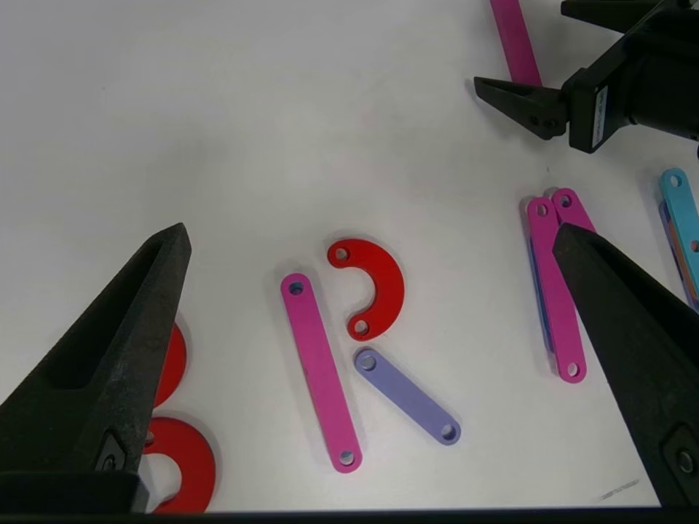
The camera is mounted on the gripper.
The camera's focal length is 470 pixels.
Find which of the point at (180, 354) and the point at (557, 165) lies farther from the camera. the point at (557, 165)
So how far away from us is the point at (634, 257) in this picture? 35.1 centimeters
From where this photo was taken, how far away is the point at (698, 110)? 25.3 centimeters
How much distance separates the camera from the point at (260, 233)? 31.3 centimeters
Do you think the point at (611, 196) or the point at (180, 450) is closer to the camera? the point at (180, 450)
